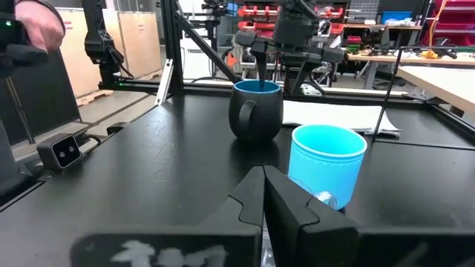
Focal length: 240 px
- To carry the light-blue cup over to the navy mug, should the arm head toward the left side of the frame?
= yes
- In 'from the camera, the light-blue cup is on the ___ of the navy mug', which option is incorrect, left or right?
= left
